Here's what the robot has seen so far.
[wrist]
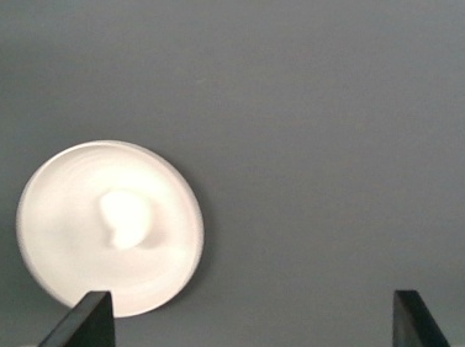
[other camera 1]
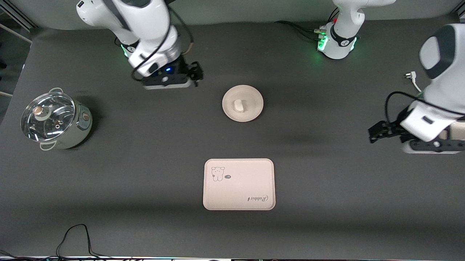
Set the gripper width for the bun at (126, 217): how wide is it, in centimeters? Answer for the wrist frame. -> 5.8 cm
